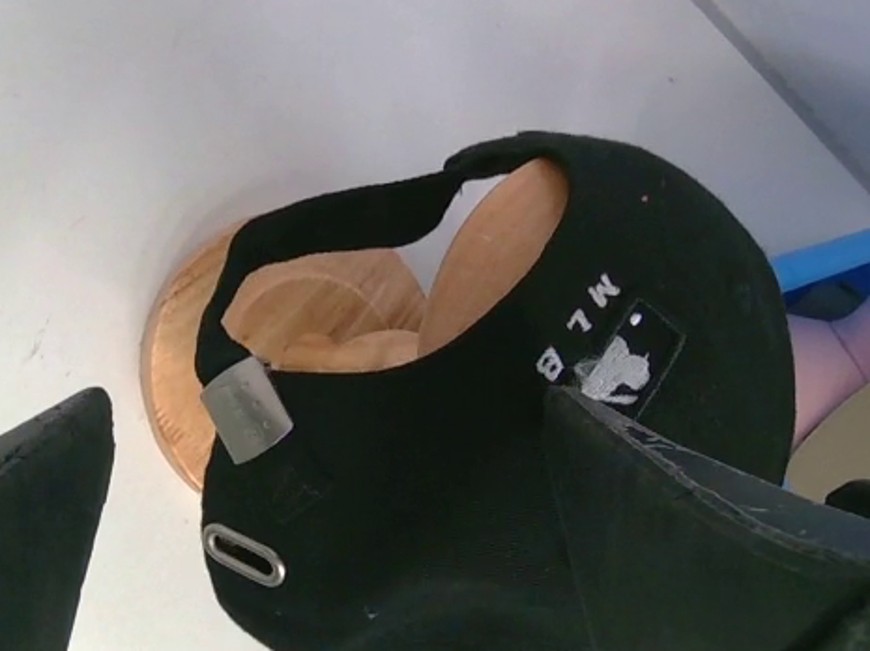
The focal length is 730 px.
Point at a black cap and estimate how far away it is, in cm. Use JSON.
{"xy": [382, 537], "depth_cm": 16.2}
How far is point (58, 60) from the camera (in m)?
0.33
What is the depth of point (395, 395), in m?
0.16
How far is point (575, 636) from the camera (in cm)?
16.4
